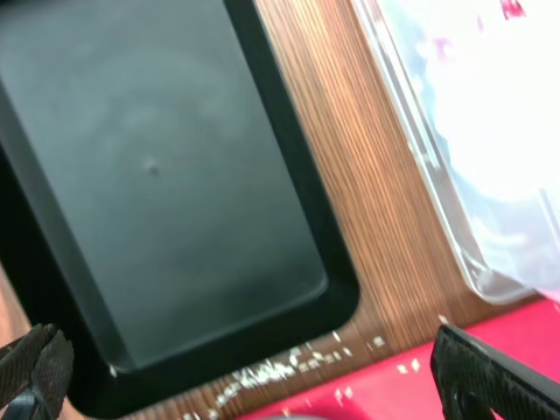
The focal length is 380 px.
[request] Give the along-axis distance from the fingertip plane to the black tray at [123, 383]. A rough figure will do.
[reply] It's 11 cm.
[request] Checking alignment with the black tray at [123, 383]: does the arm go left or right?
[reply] The answer is left.
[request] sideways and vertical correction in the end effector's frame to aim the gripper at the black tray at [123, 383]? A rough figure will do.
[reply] Move 9 cm to the left and 15 cm down.
